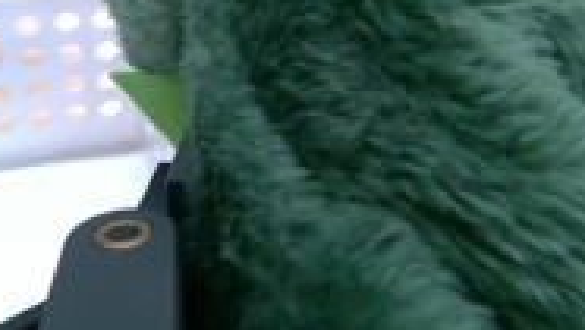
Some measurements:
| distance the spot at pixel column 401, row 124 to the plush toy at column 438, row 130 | 0.4 cm |
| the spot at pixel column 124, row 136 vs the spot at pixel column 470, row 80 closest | The spot at pixel column 470, row 80 |
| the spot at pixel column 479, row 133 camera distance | 6.2 cm |
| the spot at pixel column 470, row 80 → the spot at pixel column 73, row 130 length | 26.7 cm |
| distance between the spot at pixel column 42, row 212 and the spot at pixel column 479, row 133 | 25.8 cm |
